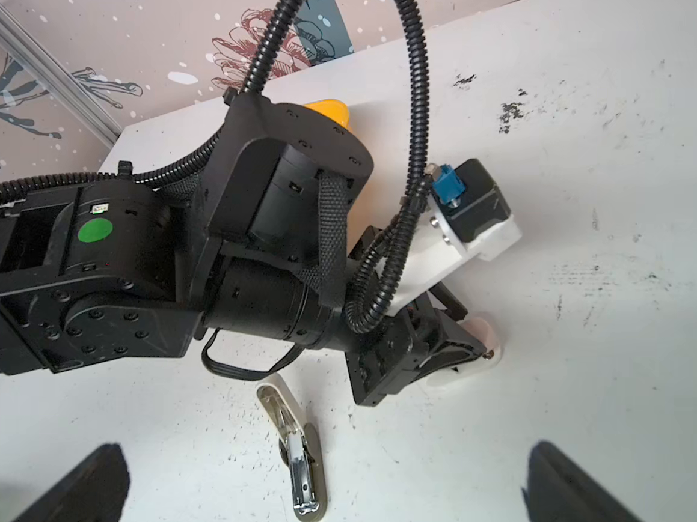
The opened stapler at (301, 463), compared to the pale pink mini stapler at (483, 334), appears on the left side in the image.
Looking at the image, the opened stapler at (301, 463) is positioned relative to the pale pink mini stapler at (483, 334) in this vertical direction: down.
